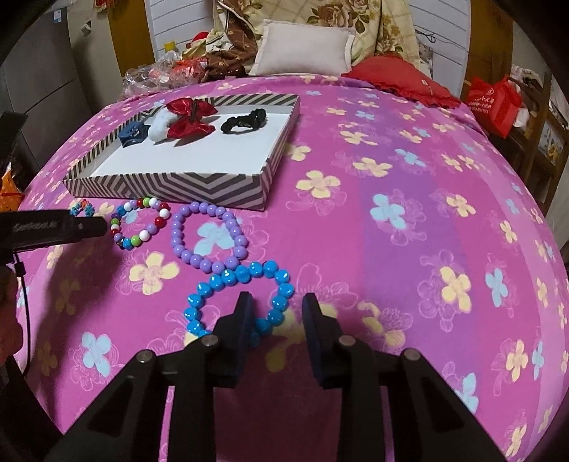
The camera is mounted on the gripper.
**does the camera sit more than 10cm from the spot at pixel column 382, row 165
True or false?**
True.

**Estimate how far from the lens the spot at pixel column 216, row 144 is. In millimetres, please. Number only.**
254

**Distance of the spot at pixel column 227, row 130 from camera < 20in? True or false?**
True.

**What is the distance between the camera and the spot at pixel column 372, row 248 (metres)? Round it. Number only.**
0.15

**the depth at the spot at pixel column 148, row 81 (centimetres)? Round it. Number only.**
68

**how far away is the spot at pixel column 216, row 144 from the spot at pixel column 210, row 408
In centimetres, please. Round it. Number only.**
28

